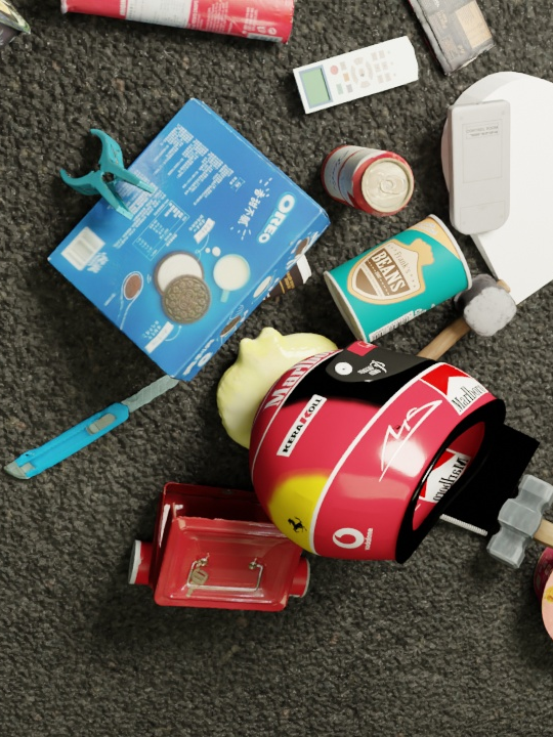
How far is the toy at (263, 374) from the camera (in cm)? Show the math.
Edges: (323, 335), (231, 438)
True span across the view ~ 16.5 cm
Span in the image = sqrt((323 - 231)**2 + (438 - 335)**2) = 138 px
Focal length ~ 940 px
Distance from the camera = focal length * true span / span in the image = 940 * 16.5 / 138 = 112.4 cm
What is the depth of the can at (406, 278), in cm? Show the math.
Edges: (340, 311), (459, 246)
True span across the view ~ 16.0 cm
Span in the image = sqrt((459 - 340)**2 + (311 - 246)**2) = 136 px
Distance from the camera = focal length * true span / span in the image = 940 * 16.0 / 136 = 110.6 cm
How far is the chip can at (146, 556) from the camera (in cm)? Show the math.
Edges: (131, 562), (309, 576)
True span across the view ~ 22.1 cm
Span in the image = sqrt((309 - 131)**2 + (576 - 562)**2) = 179 px
Distance from the camera = focal length * true span / span in the image = 940 * 22.1 / 179 = 116.1 cm
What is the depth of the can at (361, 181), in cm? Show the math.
Edges: (321, 181), (414, 181)
True span across the view ~ 10.2 cm
Span in the image = 414 - 321 = 93 px
Distance from the camera = focal length * true span / span in the image = 940 * 10.2 / 93 = 103.1 cm
